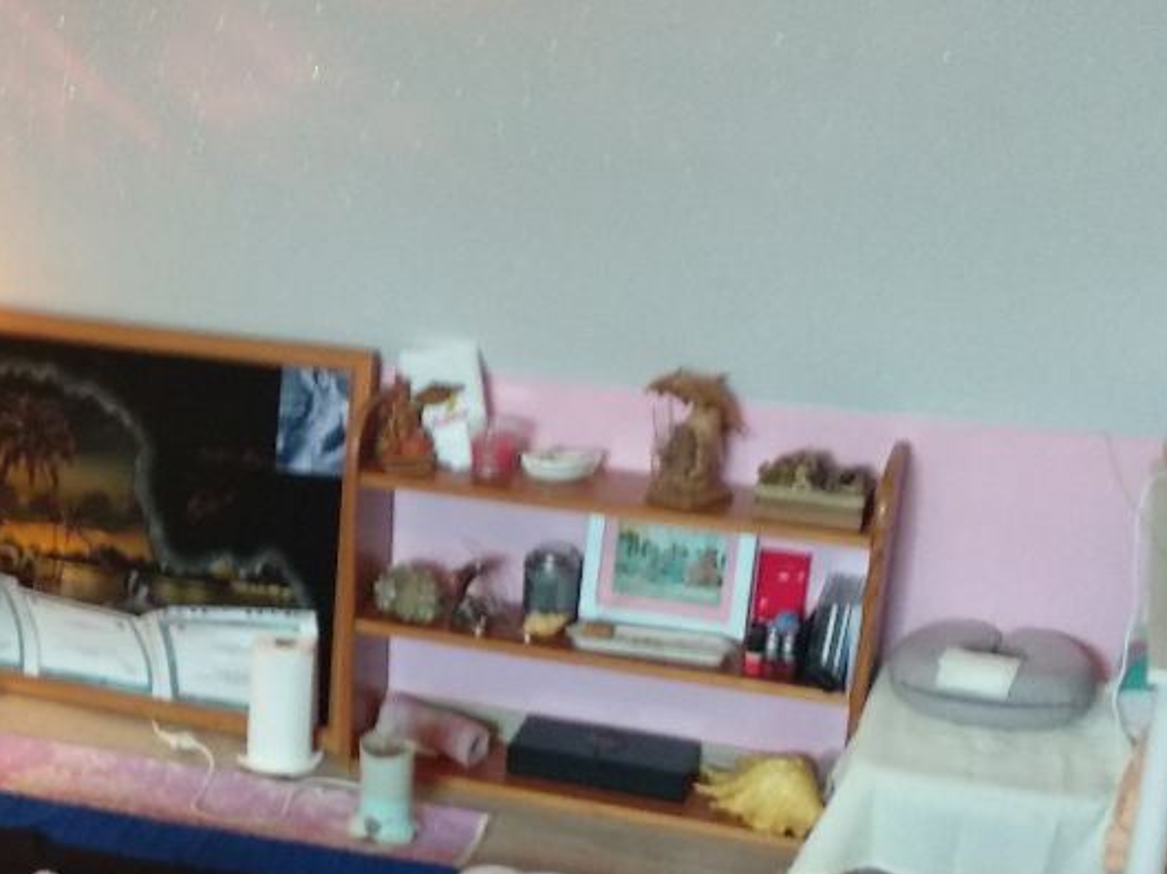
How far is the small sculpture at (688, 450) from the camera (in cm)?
315.8
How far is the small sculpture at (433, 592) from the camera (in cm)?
333.2
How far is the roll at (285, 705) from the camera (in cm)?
340.5
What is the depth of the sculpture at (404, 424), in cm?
327.8
